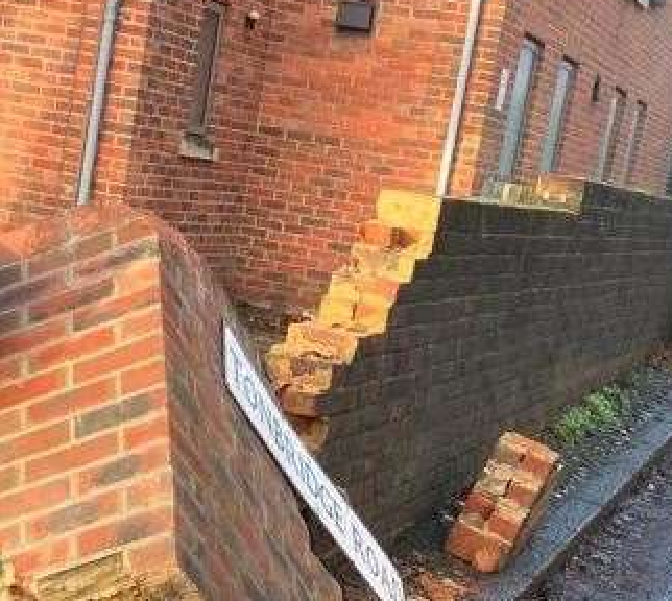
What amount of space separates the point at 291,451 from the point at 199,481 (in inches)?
40.1

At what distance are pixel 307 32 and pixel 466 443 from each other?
16.8 feet

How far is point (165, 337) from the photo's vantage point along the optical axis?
148 inches

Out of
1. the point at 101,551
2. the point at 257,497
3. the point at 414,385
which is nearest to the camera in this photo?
the point at 101,551

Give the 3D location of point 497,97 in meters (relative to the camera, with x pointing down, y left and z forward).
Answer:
(-1.70, -1.34, 11.55)

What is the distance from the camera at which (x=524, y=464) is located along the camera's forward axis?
664 cm

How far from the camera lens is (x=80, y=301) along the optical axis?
154 inches

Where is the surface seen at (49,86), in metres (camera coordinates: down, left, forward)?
(-1.48, 1.99, 9.30)

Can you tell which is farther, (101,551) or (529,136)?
(529,136)

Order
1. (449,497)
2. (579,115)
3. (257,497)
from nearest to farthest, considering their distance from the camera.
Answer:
(257,497)
(449,497)
(579,115)

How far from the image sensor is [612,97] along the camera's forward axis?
1673 centimetres

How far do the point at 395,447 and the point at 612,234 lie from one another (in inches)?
204

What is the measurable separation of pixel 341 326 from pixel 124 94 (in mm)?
4279

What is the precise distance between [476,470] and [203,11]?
439 cm

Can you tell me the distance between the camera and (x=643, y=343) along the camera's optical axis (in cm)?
1394

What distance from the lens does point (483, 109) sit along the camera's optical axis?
11.3m

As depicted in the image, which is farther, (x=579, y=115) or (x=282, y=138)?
(x=579, y=115)

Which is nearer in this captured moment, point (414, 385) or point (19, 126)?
point (414, 385)

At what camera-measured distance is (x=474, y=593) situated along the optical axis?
5985 mm

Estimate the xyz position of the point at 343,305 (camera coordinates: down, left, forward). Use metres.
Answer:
(0.02, -0.03, 5.56)

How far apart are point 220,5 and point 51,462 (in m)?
7.50

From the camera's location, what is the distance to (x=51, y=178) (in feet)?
30.8

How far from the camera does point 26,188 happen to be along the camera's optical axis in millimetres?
9416
